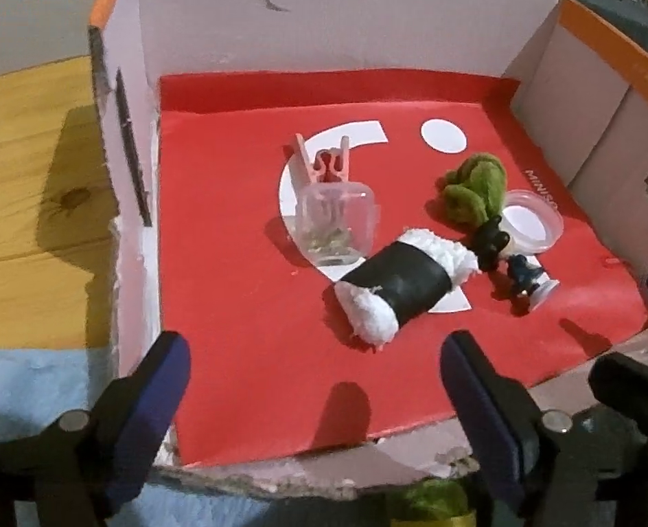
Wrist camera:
the spot at pixel (318, 390) depth value - 16 centimeters
the spot at pixel (586, 519) to the spot at pixel (275, 75) dist - 25 centimeters
3D distance between the spot at pixel (318, 390) and the spot at pixel (528, 363) - 10 centimeters
